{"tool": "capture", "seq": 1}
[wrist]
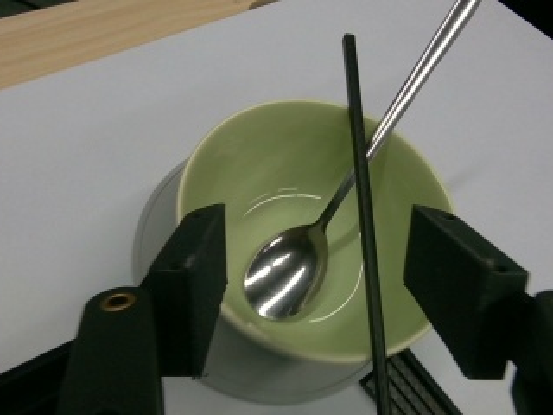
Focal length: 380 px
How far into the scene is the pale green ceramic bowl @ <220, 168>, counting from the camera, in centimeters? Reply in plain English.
From the look of it, the pale green ceramic bowl @ <220, 168> is 17.9 cm from the camera.
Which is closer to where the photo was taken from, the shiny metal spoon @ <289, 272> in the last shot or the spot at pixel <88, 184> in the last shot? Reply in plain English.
From the camera's viewpoint, the closer of the shiny metal spoon @ <289, 272> in the last shot and the spot at pixel <88, 184> in the last shot is the shiny metal spoon @ <289, 272> in the last shot.
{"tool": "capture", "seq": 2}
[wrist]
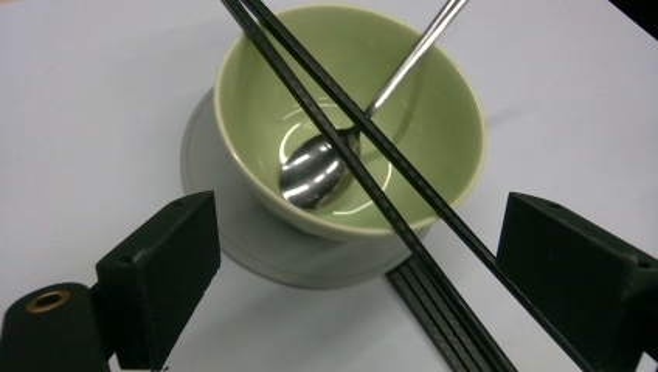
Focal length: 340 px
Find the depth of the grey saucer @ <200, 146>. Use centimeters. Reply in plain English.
The camera is separated from the grey saucer @ <200, 146> by 19.5 cm.
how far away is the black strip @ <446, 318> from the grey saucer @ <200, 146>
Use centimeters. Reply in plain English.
Going straight from the grey saucer @ <200, 146> to the black strip @ <446, 318> covers 16.7 cm.
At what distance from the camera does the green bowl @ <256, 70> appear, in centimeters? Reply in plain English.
The depth of the green bowl @ <256, 70> is 16.6 cm.
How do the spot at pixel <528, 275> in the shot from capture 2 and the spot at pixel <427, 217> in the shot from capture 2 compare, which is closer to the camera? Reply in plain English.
In the depth comparison of the spot at pixel <528, 275> in the shot from capture 2 and the spot at pixel <427, 217> in the shot from capture 2, the closer one is the spot at pixel <528, 275> in the shot from capture 2.
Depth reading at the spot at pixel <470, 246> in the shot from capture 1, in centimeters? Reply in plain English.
Relative to the camera, the spot at pixel <470, 246> in the shot from capture 1 sits at a depth of 7.6 cm.
